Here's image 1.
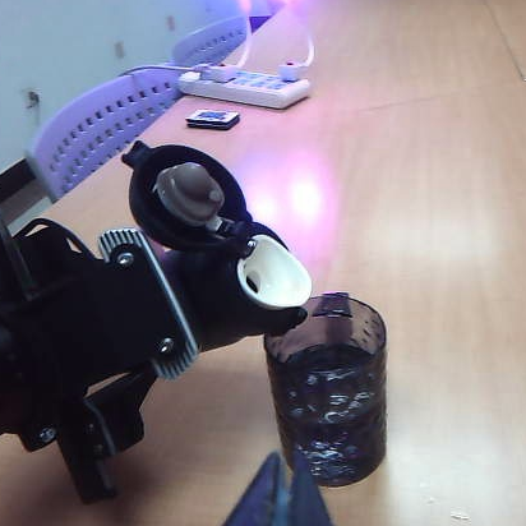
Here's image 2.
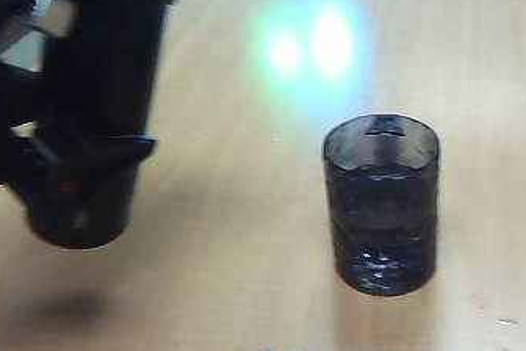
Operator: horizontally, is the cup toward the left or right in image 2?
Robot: right
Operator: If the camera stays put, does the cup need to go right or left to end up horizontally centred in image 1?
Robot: left
